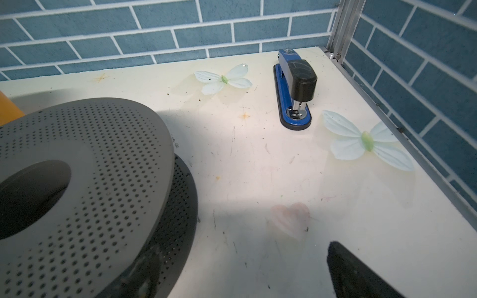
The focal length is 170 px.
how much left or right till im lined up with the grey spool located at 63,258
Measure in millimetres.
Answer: Left: 93 millimetres.
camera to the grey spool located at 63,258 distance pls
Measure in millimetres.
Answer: About 87 millimetres.
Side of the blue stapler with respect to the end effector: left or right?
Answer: Right.
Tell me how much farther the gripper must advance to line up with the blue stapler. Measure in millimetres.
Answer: About 156 millimetres.
